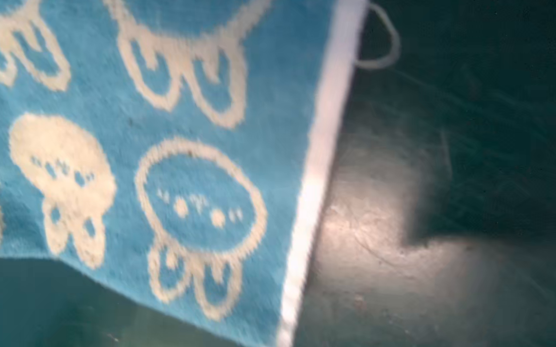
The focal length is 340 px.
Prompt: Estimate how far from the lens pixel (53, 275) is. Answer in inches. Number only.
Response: 8.0

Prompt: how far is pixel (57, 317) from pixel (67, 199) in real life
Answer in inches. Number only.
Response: 5.7

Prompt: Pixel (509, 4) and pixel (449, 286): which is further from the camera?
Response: pixel (449, 286)

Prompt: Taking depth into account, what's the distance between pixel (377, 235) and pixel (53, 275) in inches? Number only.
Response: 8.1

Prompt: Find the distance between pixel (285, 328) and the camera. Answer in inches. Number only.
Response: 5.7

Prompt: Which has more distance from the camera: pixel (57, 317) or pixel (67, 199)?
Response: pixel (57, 317)

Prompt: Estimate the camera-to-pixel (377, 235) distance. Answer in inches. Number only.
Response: 4.6

